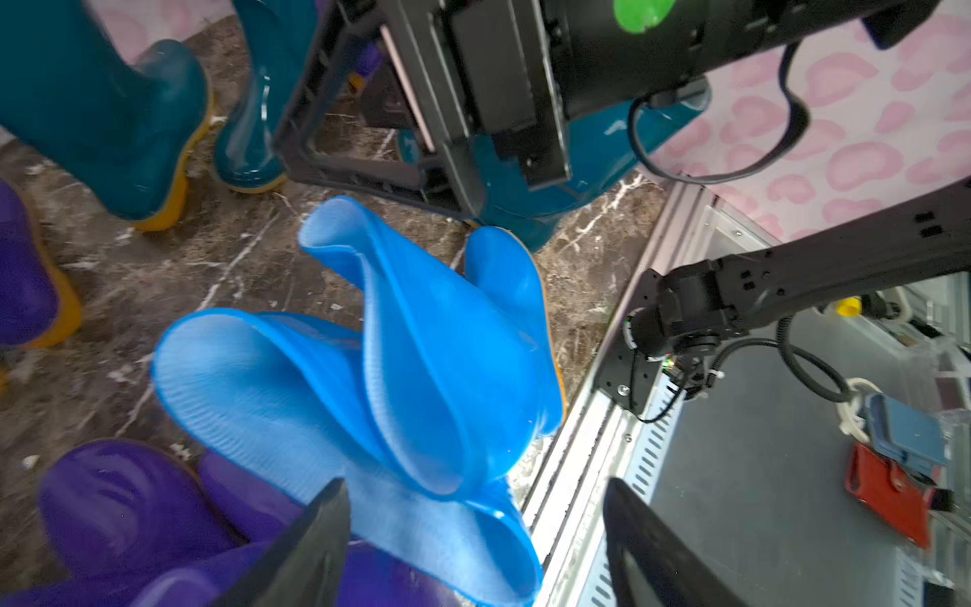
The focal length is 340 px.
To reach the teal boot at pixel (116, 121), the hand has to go left.
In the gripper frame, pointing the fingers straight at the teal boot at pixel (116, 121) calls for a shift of 32.8 centimeters to the left and 8.7 centimeters up.
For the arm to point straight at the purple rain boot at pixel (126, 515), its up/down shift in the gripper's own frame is 17.6 centimeters down.
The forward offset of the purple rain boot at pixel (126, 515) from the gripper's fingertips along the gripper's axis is 10.7 centimeters.
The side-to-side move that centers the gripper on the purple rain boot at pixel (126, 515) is 27.8 centimeters to the left.
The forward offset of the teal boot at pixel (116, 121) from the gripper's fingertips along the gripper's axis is 28.6 centimeters.
